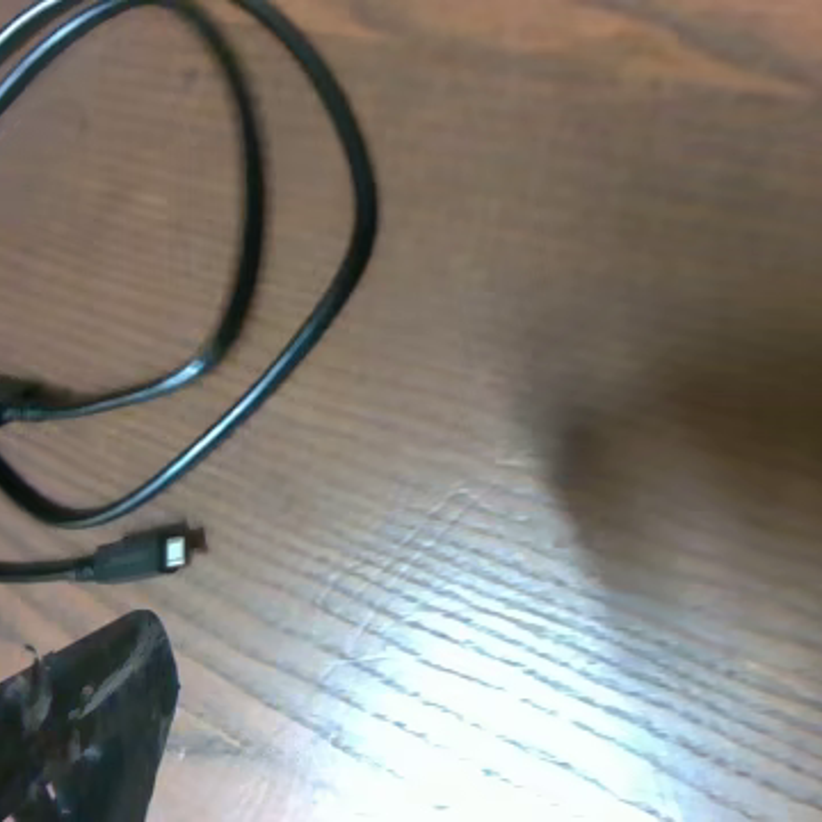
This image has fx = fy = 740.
Input: Tell me whether the small plug at 149,555 is left or right of the end effector. Format: JSON
Output: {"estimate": "left"}
Input: Approach-axis distance from fingertips to the small plug at 149,555, please. I need it in cm. Format: JSON
Output: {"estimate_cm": 8.6}
